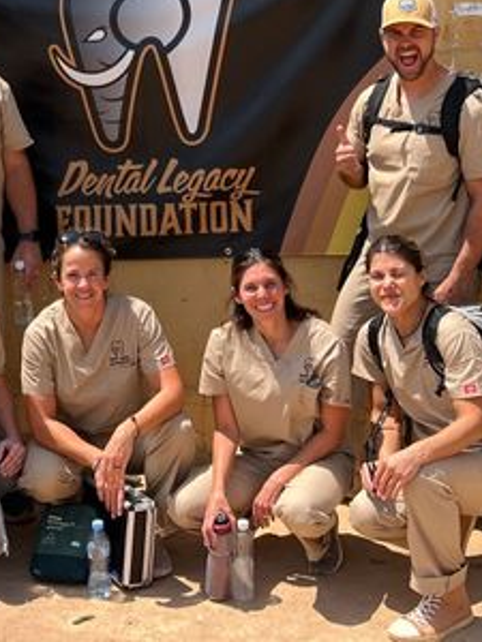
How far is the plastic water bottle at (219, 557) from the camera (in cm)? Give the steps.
Endpoints: (222, 512), (216, 601)
Real size ≈ 27.2 cm
Size in the image = sqrt((222 - 216)^2 + (601 - 512)^2) = 89 px
Focal length ≈ 1260 px
Distance from the camera = focal length * real size / size in the image = 1260 * 27.2 / 89 = 385.1 cm
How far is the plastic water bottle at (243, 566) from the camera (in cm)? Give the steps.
Endpoints: (243, 518), (243, 603)
Real size ≈ 26.2 cm
Size in the image = 603 - 518 = 85 px
Distance from the camera = focal length * real size / size in the image = 1260 * 26.2 / 85 = 388.4 cm
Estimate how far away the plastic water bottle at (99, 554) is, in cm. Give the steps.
Endpoints: (99, 518), (99, 599)
Real size ≈ 25.1 cm
Size in the image = 599 - 518 = 81 px
Distance from the camera = focal length * real size / size in the image = 1260 * 25.1 / 81 = 390.4 cm
